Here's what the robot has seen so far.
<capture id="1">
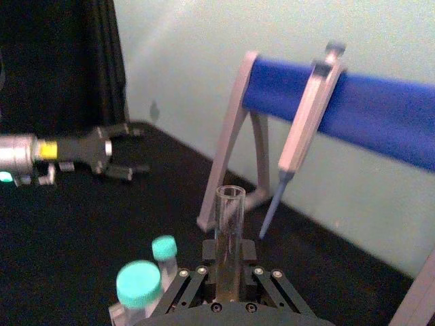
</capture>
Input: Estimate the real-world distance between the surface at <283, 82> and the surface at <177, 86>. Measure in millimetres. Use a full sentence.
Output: From the surface at <283, 82> to the surface at <177, 86> it is 439 millimetres.
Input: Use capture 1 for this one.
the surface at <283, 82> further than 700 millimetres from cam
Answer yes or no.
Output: No
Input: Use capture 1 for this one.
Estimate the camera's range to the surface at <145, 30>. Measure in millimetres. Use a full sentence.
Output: The camera depth at the surface at <145, 30> is 744 millimetres.
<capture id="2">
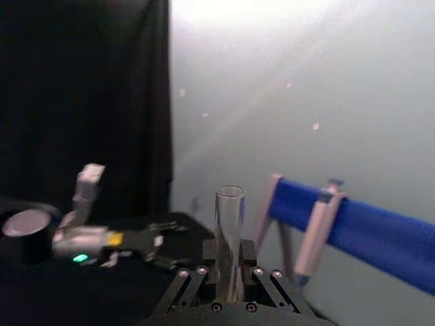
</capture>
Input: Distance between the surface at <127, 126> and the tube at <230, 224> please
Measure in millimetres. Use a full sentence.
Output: The estimated distance from the tube at <230, 224> to the surface at <127, 126> is 962 millimetres.
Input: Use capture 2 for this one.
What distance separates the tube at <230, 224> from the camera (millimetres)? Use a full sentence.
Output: The distance between the lens and the tube at <230, 224> is 141 millimetres.
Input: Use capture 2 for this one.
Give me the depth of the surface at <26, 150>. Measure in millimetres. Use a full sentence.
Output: The range from the camera to the surface at <26, 150> is 864 millimetres.
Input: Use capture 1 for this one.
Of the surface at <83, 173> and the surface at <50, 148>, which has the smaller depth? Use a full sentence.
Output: For the surface at <83, 173> versus the surface at <50, 148>, closer to the camera is the surface at <50, 148>.
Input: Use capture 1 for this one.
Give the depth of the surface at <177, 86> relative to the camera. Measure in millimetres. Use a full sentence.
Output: Relative to the camera, the surface at <177, 86> sits at a depth of 710 millimetres.
